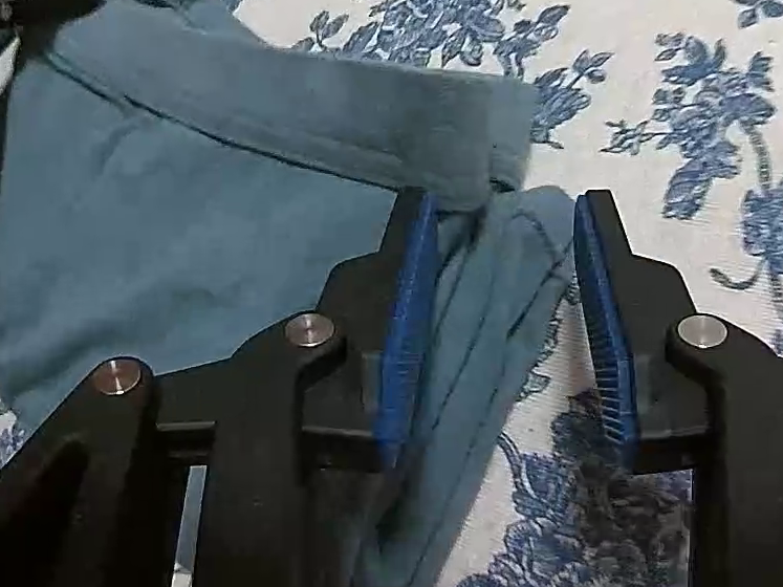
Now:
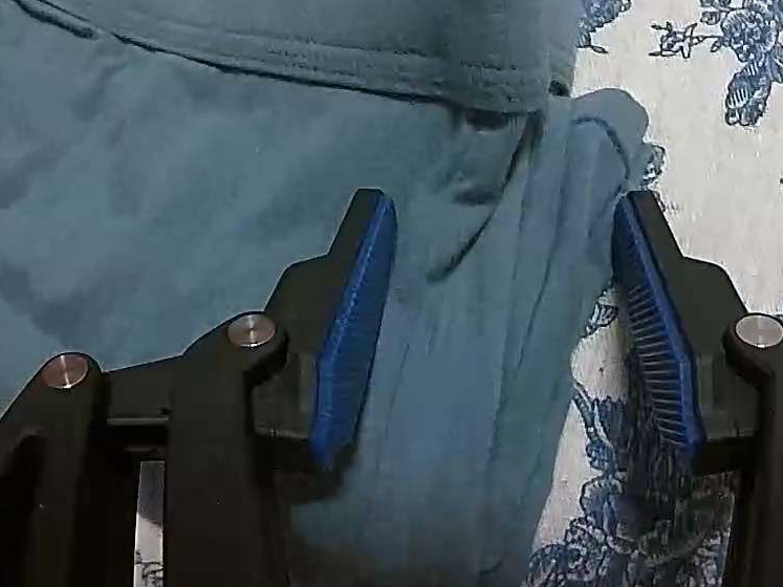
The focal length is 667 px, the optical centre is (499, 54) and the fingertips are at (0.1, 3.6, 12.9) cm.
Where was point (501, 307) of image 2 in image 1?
[431, 376]
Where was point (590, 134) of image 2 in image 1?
[520, 229]
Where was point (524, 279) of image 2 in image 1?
[452, 352]
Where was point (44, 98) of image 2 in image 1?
[70, 153]
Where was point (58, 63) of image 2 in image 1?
[81, 121]
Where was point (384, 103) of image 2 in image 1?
[354, 188]
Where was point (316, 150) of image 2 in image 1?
[297, 222]
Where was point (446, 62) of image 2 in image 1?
[406, 158]
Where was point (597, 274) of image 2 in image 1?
[525, 349]
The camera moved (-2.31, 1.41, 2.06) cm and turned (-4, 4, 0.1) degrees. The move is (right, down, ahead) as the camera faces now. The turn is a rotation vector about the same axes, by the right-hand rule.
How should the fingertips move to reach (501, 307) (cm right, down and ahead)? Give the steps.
Match in image 1: (431, 376)
Lens distortion: large, but it has little effect on this depth
Without the rotation = (431, 376) rotated by (4, -4, -0.1) degrees = (387, 323)
Shift in x = 387 − 501 = -114 px
Pixels from centre = 387 − 499 = -112 px
Depth = (focal length × move right − pixels from centre × move ahead) / shift = (667 × (-2.31) − (-112) × 2.06) / (-114) = (-1540.77 − (-230.72)) / (-114) = -1310.05 / (-114) = 11.5 cm
Right of the camera ≈ 0.0 cm
Down from the camera ≈ 4.6 cm
From the fingertips = (right, down, depth) − fingertips = (0.0, 4.6, 11.5) − (0.1, 3.6, 12.9) = (-0.1, 1.0, -1.4) cm
Between the fingers? yes
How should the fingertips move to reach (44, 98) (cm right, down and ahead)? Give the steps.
Match in image 1: (70, 153)
Lens distortion: too large to triangulate
Depth ≈ 16.6 cm
Right of the camera ≈ -13.7 cm
Down from the camera ≈ 1.3 cm
From the fingertips = (right, down, depth) − fingertips = (-13.7, 1.3, 16.6) − (0.1, 3.6, 12.9) = (-13.8, -2.3, 3.7) cm
Between the fingers? no
